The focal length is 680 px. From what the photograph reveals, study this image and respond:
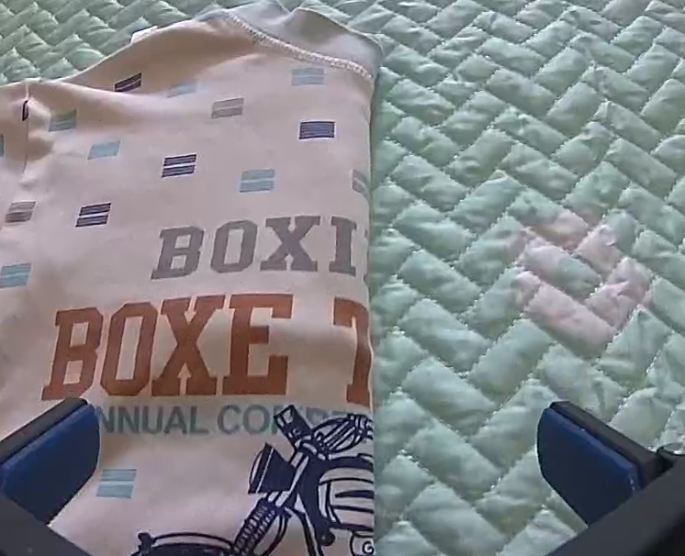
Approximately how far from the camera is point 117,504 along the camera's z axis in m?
0.187

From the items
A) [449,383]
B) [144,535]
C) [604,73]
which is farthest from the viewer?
[604,73]

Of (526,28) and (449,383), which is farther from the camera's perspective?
(526,28)

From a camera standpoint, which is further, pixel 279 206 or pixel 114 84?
pixel 114 84

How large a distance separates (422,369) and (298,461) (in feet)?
0.178

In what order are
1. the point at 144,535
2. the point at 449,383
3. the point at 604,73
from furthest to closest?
the point at 604,73 > the point at 449,383 > the point at 144,535

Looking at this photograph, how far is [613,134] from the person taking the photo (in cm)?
25.4

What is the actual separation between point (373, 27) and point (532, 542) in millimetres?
230

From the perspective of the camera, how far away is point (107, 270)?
0.746 feet

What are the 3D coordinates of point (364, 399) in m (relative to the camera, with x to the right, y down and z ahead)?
(0.007, 0.036, 0.203)

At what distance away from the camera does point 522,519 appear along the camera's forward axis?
190mm

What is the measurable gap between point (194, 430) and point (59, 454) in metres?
0.089

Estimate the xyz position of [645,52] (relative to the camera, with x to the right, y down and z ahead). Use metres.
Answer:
(0.136, -0.098, 0.272)

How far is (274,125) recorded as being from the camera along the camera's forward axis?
252 mm

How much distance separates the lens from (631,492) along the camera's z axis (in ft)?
0.308

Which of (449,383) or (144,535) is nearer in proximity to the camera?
(144,535)

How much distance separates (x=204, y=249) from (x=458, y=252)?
88mm

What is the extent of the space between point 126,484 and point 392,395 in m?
0.087

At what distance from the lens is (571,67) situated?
0.273 metres

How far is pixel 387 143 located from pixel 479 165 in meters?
0.038

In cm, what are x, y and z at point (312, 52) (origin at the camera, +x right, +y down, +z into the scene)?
(-1.2, -9.2, 27.2)

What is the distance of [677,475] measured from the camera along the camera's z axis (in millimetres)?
79

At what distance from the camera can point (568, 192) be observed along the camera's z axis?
9.59 inches
